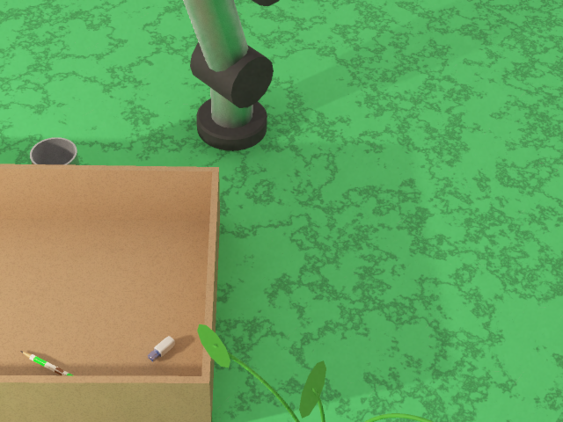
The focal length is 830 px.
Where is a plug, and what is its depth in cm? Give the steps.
Location: (162, 348)
Endpoints: (150, 359), (172, 339)
Span in the image = sqrt((172 - 150)^2 + (359 - 339)^2) = 30 px
Physical span ≈ 4.3 cm
Depth = focal length * physical span / span in the image = 830 * 4.3 / 30 = 119.0 cm
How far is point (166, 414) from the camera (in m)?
1.117
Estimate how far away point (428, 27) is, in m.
1.845
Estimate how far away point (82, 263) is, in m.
1.340
